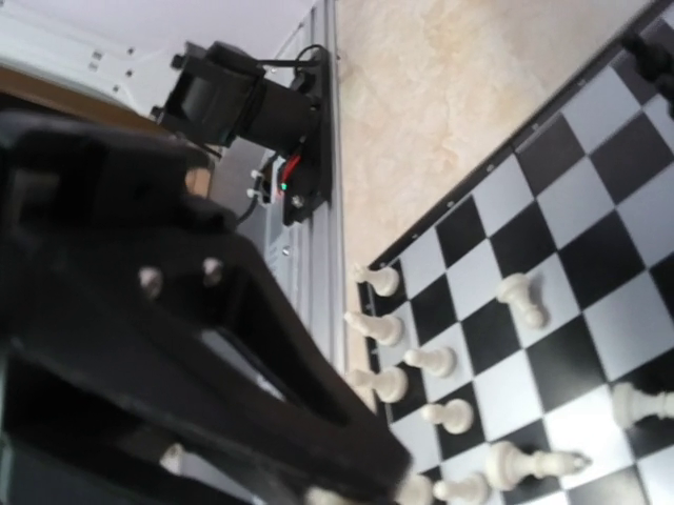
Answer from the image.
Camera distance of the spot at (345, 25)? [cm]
54.1 cm.

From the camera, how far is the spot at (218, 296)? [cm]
13.0 cm.

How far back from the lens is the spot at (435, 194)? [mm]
336 mm.

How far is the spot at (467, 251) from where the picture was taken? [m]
0.274 m.

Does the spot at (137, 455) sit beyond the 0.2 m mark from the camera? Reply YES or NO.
NO.

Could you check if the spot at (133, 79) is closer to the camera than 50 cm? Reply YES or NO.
YES.

